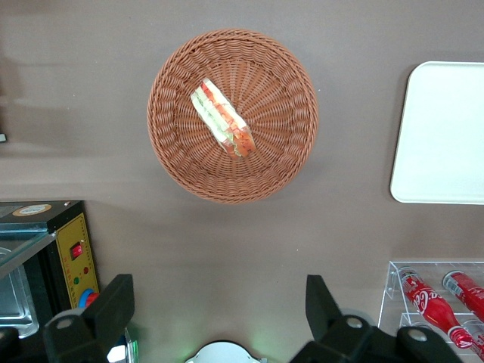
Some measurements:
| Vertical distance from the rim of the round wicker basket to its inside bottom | 4.7 cm |
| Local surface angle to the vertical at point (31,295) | 84 degrees |
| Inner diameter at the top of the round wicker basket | 27.5 cm |
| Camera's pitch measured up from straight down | 16 degrees |
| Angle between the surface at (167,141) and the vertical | 28 degrees |
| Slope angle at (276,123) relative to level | 1 degree |
